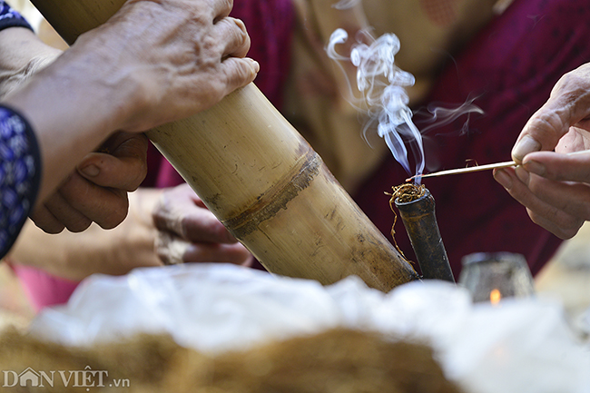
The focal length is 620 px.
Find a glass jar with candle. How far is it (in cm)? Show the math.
Pixel: (496, 276)
Opposite edges: (461, 273), (532, 280)
Span in pixels = √((532 − 461)² + (280 − 273)²) = 71 px
Actual span ≈ 4.9 cm
Depth = focal length × actual span ÷ span in pixels = 620 × 4.9 ÷ 71 = 42.8 cm
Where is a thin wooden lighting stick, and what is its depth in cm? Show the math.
Pixel: (465, 170)
Opposite edges: (406, 179), (516, 162)
Span in pixels = √((516 − 406)² + (179 − 162)²) = 111 px
Actual span ≈ 7.7 cm
Depth = focal length × actual span ÷ span in pixels = 620 × 7.7 ÷ 111 = 43.0 cm
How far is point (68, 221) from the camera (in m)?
0.444
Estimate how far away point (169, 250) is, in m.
0.598
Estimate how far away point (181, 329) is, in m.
0.323
